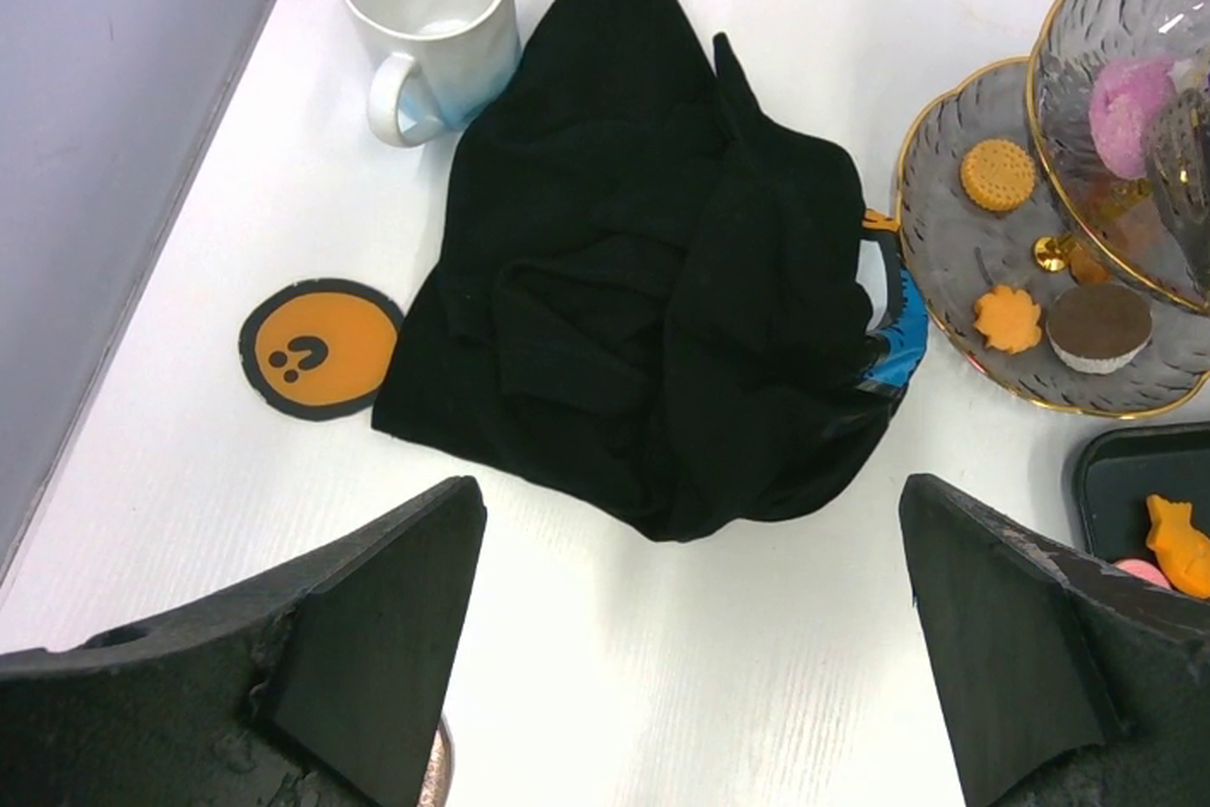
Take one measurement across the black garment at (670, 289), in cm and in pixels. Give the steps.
Actual size ≈ 24.8 cm
Edges: (587, 499), (749, 93)
Size in the image = √((749 − 587)² + (499 − 93)²) = 437 px
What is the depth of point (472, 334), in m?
0.388
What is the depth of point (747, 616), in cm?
40.3
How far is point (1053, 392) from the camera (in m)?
0.439
